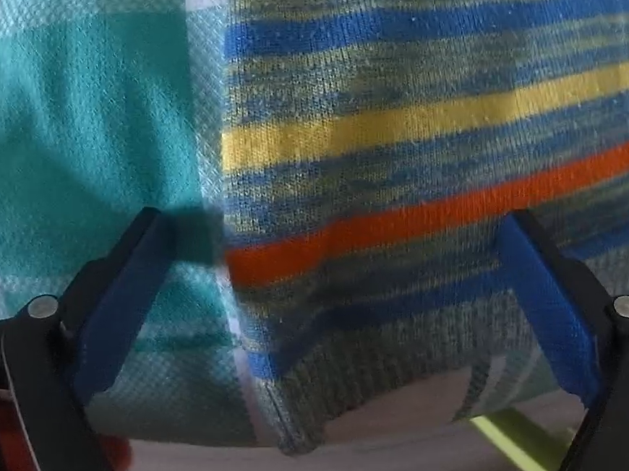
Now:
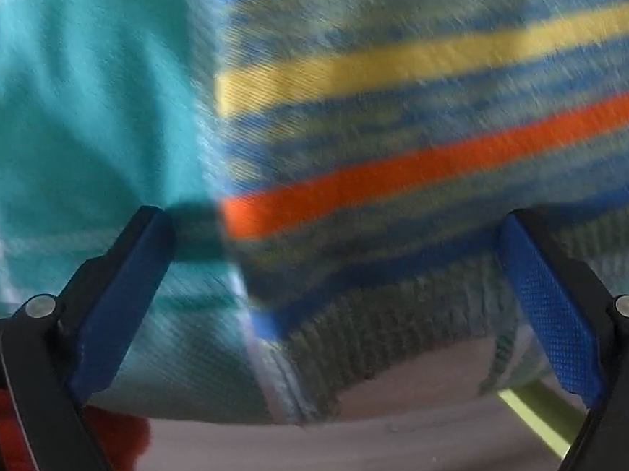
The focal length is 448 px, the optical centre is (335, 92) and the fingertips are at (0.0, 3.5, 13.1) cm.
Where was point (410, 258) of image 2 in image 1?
[393, 304]
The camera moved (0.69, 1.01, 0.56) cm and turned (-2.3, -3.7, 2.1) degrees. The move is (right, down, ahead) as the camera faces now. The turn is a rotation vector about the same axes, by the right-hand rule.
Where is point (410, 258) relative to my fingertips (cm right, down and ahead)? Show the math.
In image 1: (393, 304)
Lens distortion: too large to triangulate
Depth ~ 10.7 cm
Right of the camera ~ 1.9 cm
Down from the camera ~ 4.2 cm
Offset = (right, down, depth) - fingertips = (1.9, 4.2, 10.7) - (0.0, 3.5, 13.1) = (1.9, 0.7, -2.4) cm
Would the fingertips close on that exact spot? yes
